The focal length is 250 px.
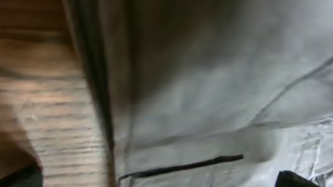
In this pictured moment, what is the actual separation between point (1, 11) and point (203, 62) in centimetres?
6.8

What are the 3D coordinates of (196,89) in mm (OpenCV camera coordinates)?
(12, -2, 99)

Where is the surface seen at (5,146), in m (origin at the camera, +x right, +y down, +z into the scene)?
(-0.058, 0.019, 0.087)

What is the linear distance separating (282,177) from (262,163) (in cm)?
4.9

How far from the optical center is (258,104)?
116 millimetres

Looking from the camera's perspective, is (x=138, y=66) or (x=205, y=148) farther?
(x=205, y=148)

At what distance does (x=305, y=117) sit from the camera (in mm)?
134

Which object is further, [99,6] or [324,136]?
[324,136]

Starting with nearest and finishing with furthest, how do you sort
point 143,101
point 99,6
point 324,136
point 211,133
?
1. point 99,6
2. point 143,101
3. point 211,133
4. point 324,136

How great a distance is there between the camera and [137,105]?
9.6cm

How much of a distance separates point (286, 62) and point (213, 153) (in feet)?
0.18

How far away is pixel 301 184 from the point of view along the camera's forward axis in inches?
3.16

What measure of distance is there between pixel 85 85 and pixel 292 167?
0.423ft

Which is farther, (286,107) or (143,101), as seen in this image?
(286,107)

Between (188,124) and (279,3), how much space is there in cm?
6.1

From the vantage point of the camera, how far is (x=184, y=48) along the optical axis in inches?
3.57

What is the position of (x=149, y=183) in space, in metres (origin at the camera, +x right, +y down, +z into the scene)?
(-0.008, 0.044, 0.120)

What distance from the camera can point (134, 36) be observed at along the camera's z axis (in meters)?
0.08

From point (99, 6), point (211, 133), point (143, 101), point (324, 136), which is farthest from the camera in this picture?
point (324, 136)

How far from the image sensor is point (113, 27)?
3.13 inches

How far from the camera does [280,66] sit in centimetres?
11.2

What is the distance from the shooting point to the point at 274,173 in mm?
145
